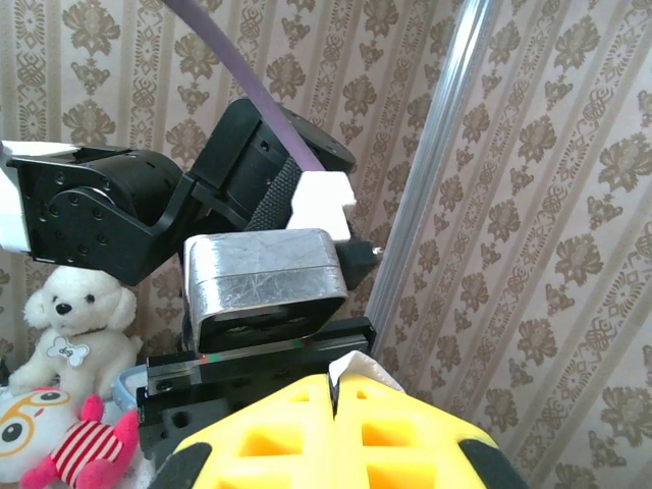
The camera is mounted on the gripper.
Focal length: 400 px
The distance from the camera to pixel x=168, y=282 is 74.3 cm.
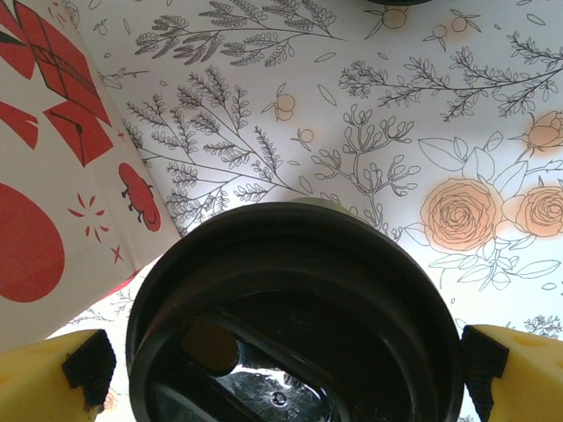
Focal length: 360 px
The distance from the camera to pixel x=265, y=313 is 8.5 cm.
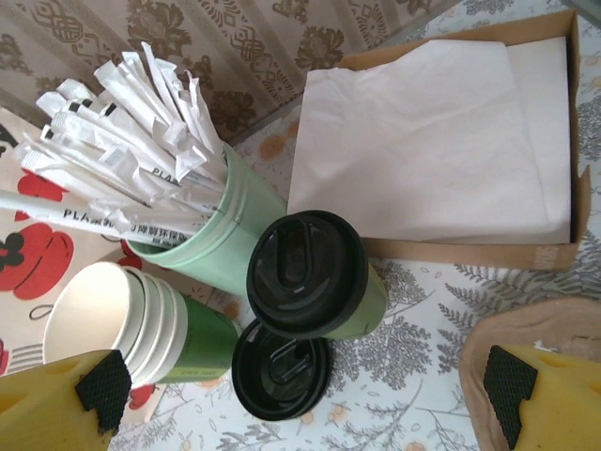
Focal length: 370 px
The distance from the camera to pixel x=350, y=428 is 29.6 cm.
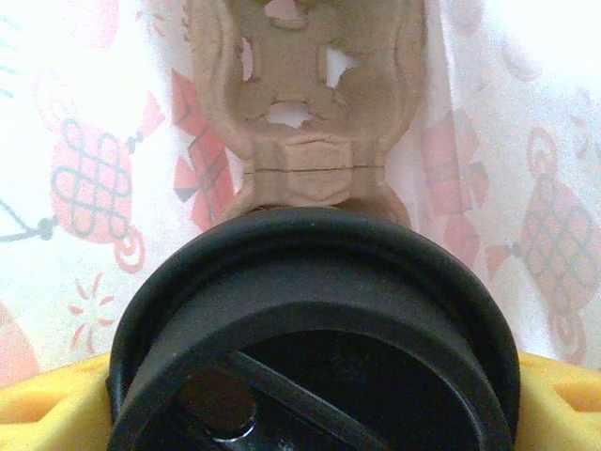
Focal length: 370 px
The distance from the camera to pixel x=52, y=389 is 6.5 cm.
